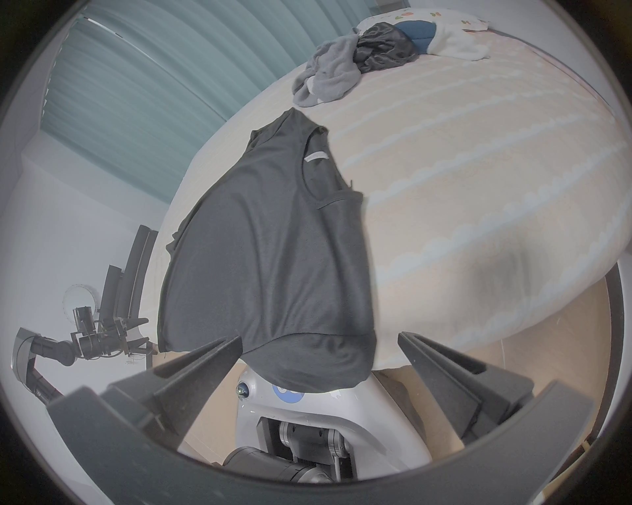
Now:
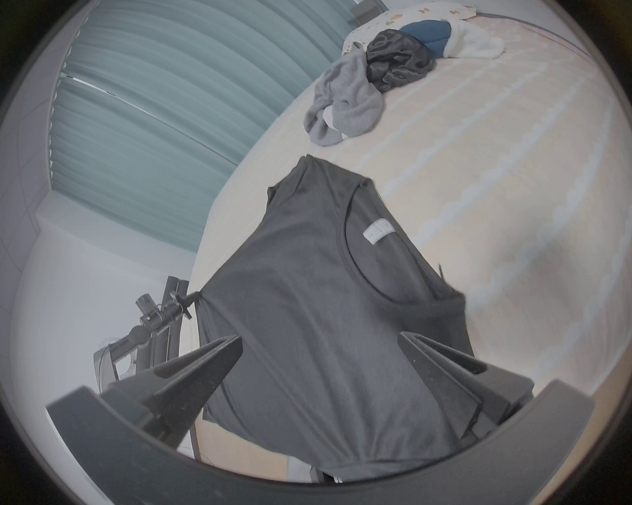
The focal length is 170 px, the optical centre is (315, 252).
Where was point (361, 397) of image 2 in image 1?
[279, 273]
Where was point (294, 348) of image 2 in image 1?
[240, 247]
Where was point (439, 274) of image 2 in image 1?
[349, 185]
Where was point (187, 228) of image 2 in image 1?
[165, 178]
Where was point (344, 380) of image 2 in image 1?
[270, 262]
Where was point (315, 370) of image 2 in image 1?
[252, 258]
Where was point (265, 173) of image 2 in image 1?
[251, 126]
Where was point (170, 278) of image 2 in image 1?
[141, 227]
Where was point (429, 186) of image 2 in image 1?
[362, 134]
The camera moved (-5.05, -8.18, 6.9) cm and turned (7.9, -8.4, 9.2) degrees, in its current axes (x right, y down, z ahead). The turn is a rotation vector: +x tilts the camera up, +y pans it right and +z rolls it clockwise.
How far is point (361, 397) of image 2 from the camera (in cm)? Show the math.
Match in image 1: (279, 273)
Lens distortion: too large to triangulate
Depth ≈ 12.9 cm
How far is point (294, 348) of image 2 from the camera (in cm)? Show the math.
Match in image 1: (240, 247)
Lens distortion: too large to triangulate
Depth ≈ 20.5 cm
